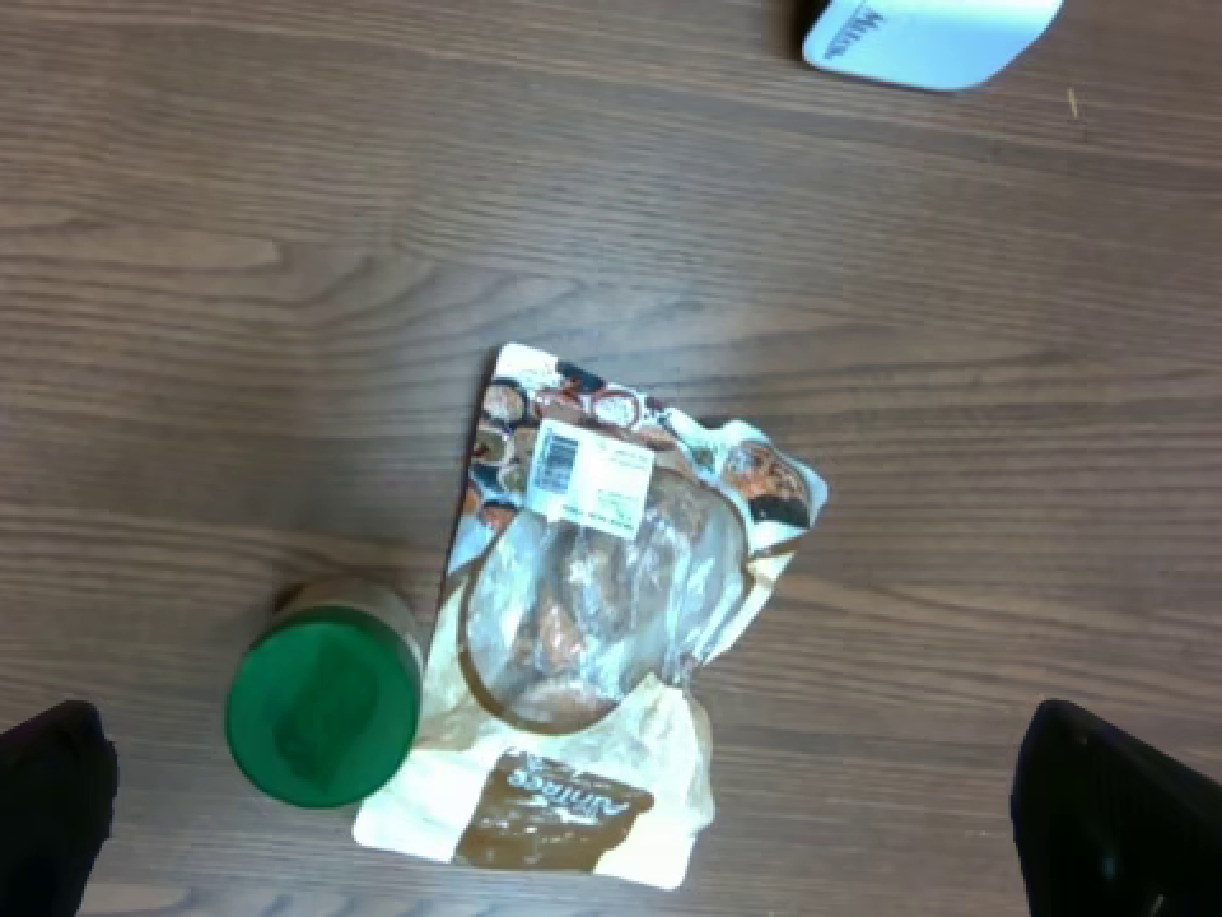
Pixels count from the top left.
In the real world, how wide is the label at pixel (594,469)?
4.8cm.
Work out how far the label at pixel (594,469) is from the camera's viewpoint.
34.0cm.
